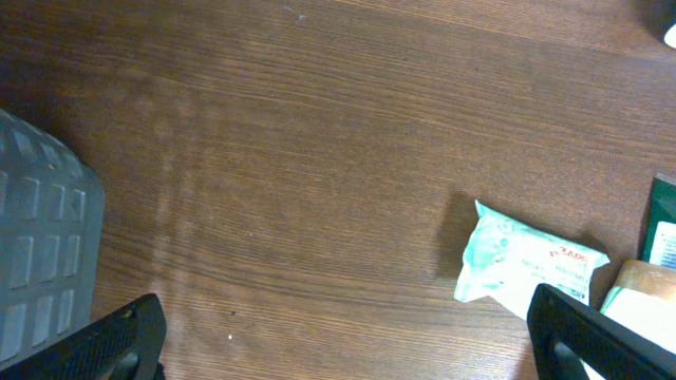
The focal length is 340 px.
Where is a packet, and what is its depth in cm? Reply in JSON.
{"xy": [518, 258], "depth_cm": 26.7}
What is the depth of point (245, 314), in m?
0.28
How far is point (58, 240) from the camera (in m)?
0.22
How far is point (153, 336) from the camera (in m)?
0.08
